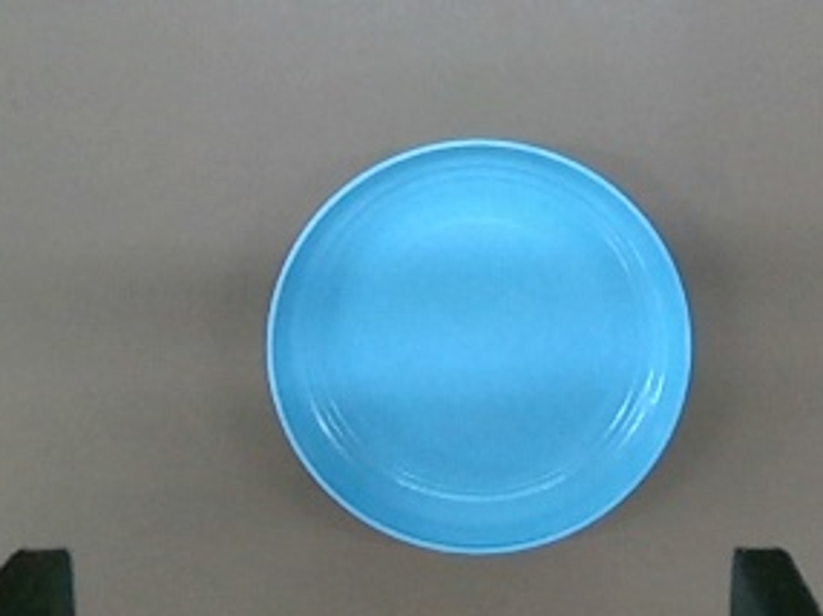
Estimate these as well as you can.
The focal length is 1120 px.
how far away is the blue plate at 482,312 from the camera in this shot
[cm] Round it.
Approximately 54cm
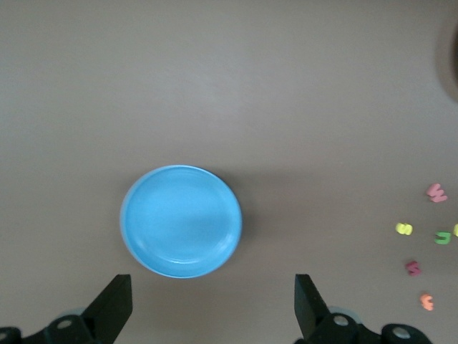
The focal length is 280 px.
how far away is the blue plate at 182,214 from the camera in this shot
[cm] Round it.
Approximately 48cm
